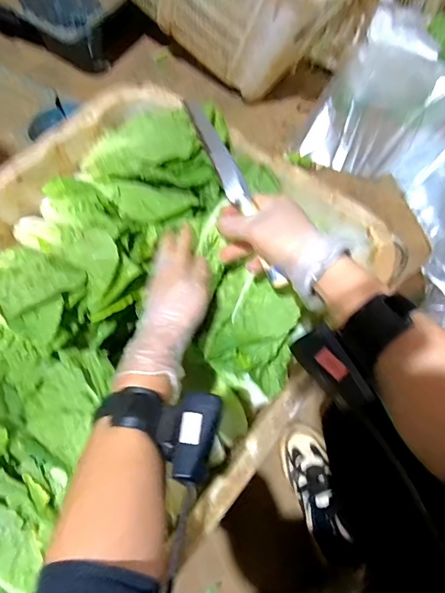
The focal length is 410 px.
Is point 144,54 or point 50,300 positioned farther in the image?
point 144,54

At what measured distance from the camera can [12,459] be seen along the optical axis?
1.520 ft

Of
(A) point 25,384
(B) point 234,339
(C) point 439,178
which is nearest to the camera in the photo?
(B) point 234,339

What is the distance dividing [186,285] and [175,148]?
0.219 metres

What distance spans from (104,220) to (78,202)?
49 millimetres

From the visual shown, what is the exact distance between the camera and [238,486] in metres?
0.384

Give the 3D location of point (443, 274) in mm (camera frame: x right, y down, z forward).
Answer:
(312, -32, 579)

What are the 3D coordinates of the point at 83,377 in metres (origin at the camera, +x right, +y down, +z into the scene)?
(-0.158, 0.093, 0.466)

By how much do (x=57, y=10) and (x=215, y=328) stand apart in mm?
1121

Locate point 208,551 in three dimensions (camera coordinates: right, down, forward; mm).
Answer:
(-23, 415, 665)

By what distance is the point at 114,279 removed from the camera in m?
0.482

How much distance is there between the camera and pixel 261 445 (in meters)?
0.402

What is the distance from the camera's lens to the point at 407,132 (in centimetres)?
93.0

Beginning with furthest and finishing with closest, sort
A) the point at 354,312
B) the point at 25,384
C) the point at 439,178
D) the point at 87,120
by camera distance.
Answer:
the point at 439,178 > the point at 87,120 > the point at 25,384 > the point at 354,312

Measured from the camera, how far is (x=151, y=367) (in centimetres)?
34.5

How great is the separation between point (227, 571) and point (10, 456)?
410 millimetres

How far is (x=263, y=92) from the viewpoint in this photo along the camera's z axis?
1060mm

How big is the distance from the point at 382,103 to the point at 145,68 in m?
0.639

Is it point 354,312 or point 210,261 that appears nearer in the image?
point 354,312

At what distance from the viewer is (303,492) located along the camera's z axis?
0.639m

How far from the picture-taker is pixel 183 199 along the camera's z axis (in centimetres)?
55.1

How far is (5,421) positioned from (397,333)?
44.6 centimetres

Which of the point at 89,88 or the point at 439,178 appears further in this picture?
the point at 89,88
